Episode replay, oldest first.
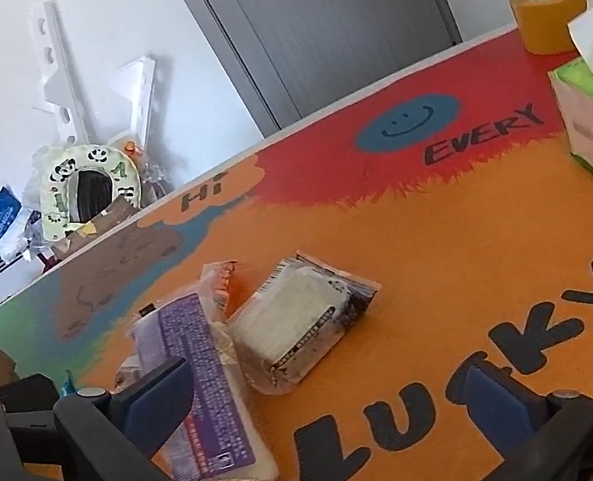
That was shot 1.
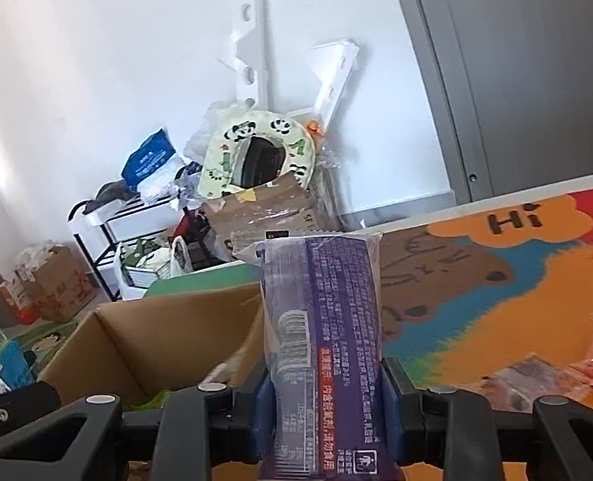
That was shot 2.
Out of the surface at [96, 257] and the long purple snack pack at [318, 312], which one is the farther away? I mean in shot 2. The surface at [96, 257]
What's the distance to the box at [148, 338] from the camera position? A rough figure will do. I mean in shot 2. 36 centimetres
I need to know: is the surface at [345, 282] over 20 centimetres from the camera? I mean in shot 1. Yes
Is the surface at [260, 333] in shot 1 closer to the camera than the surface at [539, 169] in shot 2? Yes
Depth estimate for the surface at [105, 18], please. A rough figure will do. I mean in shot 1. 168 centimetres
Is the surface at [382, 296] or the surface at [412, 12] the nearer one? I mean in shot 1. The surface at [382, 296]
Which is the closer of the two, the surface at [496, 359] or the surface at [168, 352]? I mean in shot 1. The surface at [496, 359]
